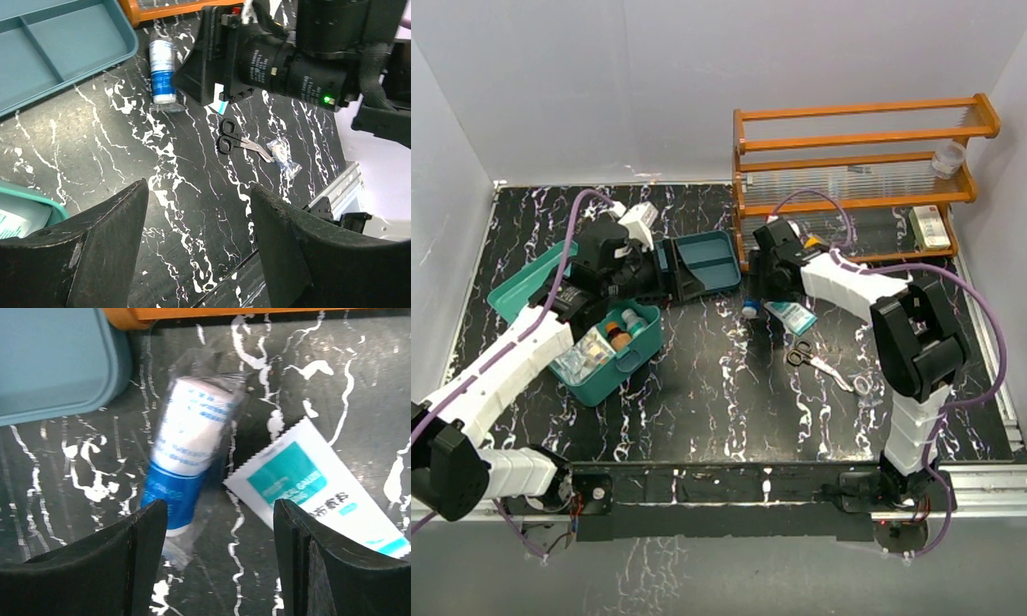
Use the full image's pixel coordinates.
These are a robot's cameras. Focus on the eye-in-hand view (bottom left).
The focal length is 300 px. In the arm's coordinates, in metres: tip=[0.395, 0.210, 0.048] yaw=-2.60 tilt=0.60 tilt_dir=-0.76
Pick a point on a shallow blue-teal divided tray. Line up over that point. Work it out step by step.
Shallow blue-teal divided tray: pixel (46, 354)
Going straight down, the gripper lands at: (230, 484)
Error right in the image ≈ -0.105 m
Error up in the image ≈ 0.072 m
Image right, in the arm's axes = (cos(yaw), sin(yaw)) = (cos(-2.60), sin(-2.60)) = (-0.857, -0.516)
Image up, in the arm's axes = (-sin(yaw), cos(yaw)) = (0.516, -0.857)
Move = error right × image right + error up × image up = -0.105 × (-0.857, -0.516) + 0.072 × (0.516, -0.857) = (0.127, -0.008) m
Goal = tip + move = (0.395, 0.210) + (0.127, -0.008) = (0.522, 0.202) m
Length of the move = √(0.127² + (-0.008)²) = 0.127 m
Lined up before moving (within 0.02 m)? 0.127 ≥ 0.02, so no
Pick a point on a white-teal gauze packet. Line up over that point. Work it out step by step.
White-teal gauze packet: pixel (319, 489)
Going straight down, the gripper lands at: (230, 484)
Error right in the image ≈ 0.052 m
Error up in the image ≈ 0.000 m
Image right, in the arm's axes = (cos(yaw), sin(yaw)) = (cos(-2.60), sin(-2.60)) = (-0.857, -0.516)
Image up, in the arm's axes = (-sin(yaw), cos(yaw)) = (0.516, -0.857)
Move = error right × image right + error up × image up = 0.052 × (-0.857, -0.516) + 0.000 × (0.516, -0.857) = (-0.045, -0.027) m
Goal = tip + move = (0.395, 0.210) + (-0.045, -0.027) = (0.350, 0.183) m
Length of the move = √((-0.045)² + (-0.027)²) = 0.052 m
Lined up before moving (within 0.02 m)? 0.052 ≥ 0.02, so no
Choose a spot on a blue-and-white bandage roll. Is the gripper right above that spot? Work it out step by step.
Blue-and-white bandage roll: pixel (186, 457)
Going straight down, the gripper lands at: (230, 484)
Error right in the image ≈ -0.017 m
Error up in the image ≈ 0.023 m
Image right, in the arm's axes = (cos(yaw), sin(yaw)) = (cos(-2.60), sin(-2.60)) = (-0.857, -0.516)
Image up, in the arm's axes = (-sin(yaw), cos(yaw)) = (0.516, -0.857)
Move = error right × image right + error up × image up = -0.017 × (-0.857, -0.516) + 0.023 × (0.516, -0.857) = (0.026, -0.011) m
Goal = tip + move = (0.395, 0.210) + (0.026, -0.011) = (0.421, 0.199) m
Length of the move = √(0.026² + (-0.011)²) = 0.028 m
Lined up (within 0.02 m)? 0.028 ≥ 0.02, so no
